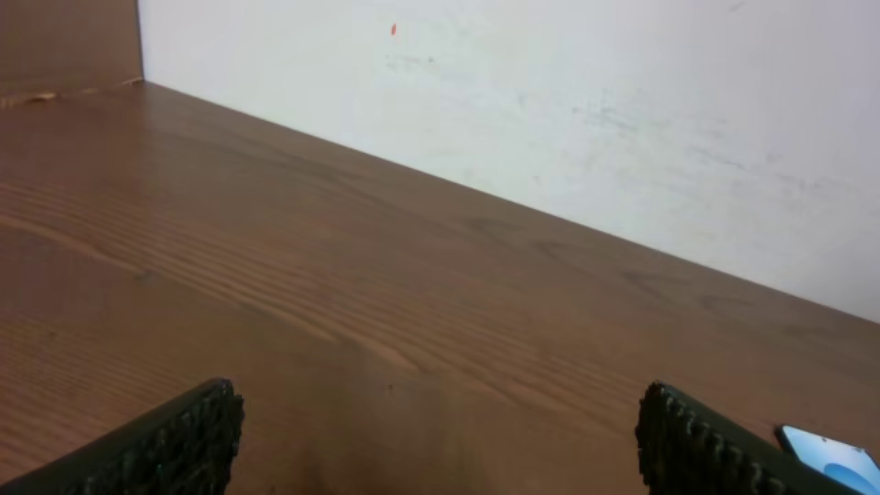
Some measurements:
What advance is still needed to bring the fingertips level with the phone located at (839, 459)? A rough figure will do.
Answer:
7 inches
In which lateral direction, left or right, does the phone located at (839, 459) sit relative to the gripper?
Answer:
Right
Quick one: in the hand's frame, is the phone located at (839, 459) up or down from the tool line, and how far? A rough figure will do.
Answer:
9 inches down
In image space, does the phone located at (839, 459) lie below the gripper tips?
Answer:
Yes
